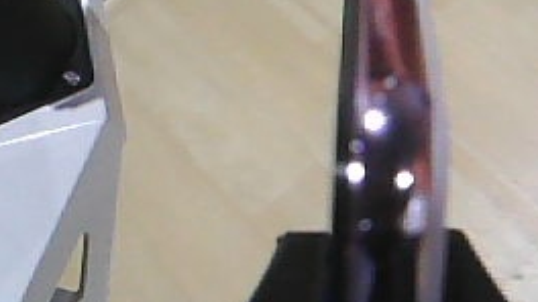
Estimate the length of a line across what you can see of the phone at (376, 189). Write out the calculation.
Actual span ~ 1.1 cm
Opposite edges: (334, 186), (445, 194)
Span in pixels = sqrt((445 - 334)**2 + (194 - 186)**2) = 111 px
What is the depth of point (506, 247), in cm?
127.0
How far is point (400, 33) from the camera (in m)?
0.108
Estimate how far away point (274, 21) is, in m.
1.574
